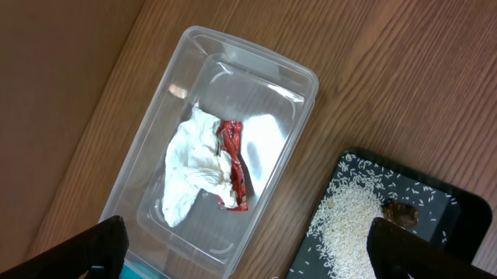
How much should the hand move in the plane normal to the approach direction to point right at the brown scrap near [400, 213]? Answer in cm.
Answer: You'd move 20.7 centimetres right and 16.1 centimetres down.
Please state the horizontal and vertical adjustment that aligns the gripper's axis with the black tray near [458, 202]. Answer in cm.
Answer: Aligning the claw with the black tray near [458, 202] in the gripper's frame takes 28.0 centimetres right and 14.4 centimetres down.
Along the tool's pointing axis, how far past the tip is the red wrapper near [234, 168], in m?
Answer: Around 0.246 metres to go.
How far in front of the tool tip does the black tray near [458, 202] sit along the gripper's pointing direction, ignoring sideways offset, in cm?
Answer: I'd say 19.6 centimetres.
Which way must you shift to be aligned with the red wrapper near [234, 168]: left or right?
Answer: The answer is left.
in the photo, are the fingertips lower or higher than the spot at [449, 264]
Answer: The fingertips are higher in the photo.
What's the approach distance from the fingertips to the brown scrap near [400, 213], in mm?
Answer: It's 195 millimetres.
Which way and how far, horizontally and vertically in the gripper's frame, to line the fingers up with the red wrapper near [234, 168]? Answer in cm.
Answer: The gripper should go 1.8 centimetres left and 12.3 centimetres down.
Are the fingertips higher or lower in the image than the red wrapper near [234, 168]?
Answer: The fingertips are lower in the image.
